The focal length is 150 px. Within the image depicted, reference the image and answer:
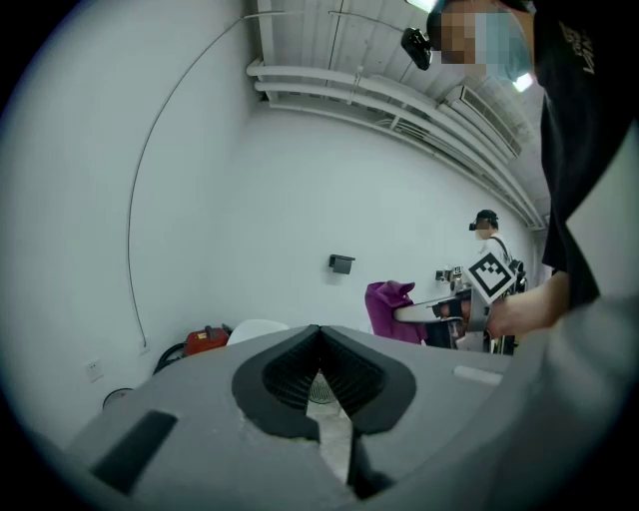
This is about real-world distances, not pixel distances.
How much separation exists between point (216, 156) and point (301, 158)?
0.721 m

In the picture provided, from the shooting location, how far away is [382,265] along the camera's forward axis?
1.257 m

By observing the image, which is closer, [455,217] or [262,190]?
[262,190]

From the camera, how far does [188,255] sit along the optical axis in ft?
2.834

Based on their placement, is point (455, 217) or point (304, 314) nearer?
point (304, 314)

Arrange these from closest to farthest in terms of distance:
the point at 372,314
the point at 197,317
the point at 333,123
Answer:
the point at 372,314 < the point at 197,317 < the point at 333,123

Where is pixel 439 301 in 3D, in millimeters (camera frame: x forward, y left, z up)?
(179, -176, -72)

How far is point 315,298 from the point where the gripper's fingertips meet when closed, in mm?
1121

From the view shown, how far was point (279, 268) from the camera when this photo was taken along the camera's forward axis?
3.821 feet

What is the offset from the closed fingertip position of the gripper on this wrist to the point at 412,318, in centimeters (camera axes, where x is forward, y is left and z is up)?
(8.9, -13.6, -4.8)

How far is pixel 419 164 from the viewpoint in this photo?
137.8cm

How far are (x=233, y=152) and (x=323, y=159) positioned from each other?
0.872m

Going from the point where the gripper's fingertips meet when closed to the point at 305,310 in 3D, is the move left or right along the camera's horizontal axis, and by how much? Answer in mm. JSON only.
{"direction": "left", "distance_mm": 123}

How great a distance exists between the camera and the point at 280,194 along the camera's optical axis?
119.5 centimetres

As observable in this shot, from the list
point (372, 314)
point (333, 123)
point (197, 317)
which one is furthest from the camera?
point (333, 123)

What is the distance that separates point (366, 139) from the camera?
1.321 meters

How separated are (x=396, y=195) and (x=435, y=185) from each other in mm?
624

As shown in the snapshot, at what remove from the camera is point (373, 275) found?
1244 millimetres

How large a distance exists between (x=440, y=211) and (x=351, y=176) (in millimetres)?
1074

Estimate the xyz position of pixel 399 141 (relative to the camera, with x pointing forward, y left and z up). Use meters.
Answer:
(1.372, -0.926, 1.285)

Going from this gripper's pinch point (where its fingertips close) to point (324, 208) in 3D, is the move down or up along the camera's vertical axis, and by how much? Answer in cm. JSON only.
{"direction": "up", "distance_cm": 42.8}

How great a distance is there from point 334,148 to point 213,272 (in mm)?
1577

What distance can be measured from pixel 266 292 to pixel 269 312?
0.168 m

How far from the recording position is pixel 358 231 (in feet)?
4.091

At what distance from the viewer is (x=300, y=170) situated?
4.016 ft

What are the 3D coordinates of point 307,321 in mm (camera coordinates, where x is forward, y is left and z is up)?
(1166, 100, -568)
